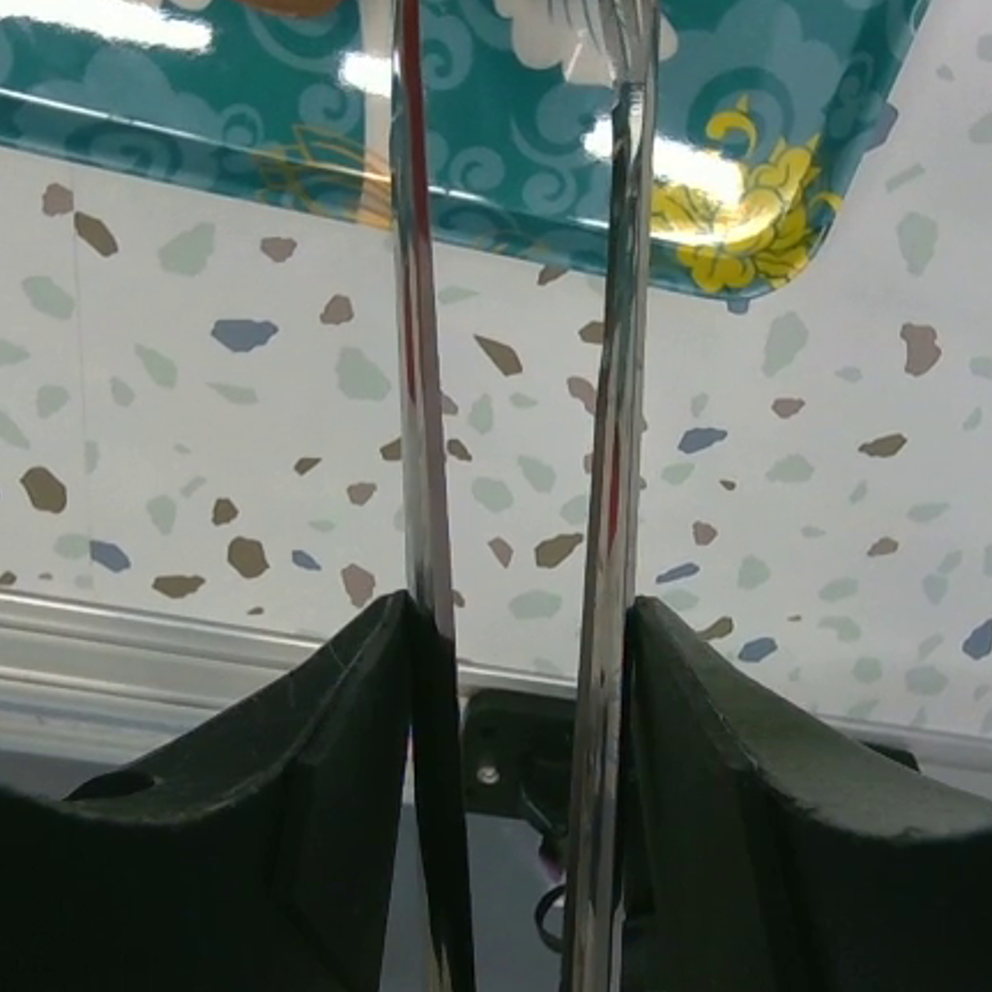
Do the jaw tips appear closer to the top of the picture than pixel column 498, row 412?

no

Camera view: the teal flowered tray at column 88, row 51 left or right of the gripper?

left

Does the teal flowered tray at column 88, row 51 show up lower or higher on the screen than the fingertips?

higher

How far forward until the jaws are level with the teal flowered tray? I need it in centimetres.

roughly 14.9 cm

